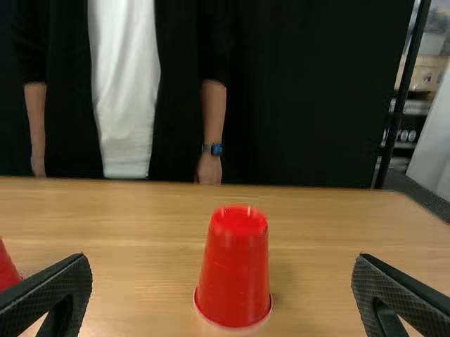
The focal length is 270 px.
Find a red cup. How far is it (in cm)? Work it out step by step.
Position in the image: (232, 296)
Edges: (202, 266), (267, 266)
Size in pixels = 267 - 202 = 65 px
Actual size ≈ 7.1 cm
Depth = focal length × actual size / size in pixels = 270 × 7.1 / 65 = 29.5 cm
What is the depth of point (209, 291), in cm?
30.0
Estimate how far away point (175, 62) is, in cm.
61.7
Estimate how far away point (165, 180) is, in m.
0.709
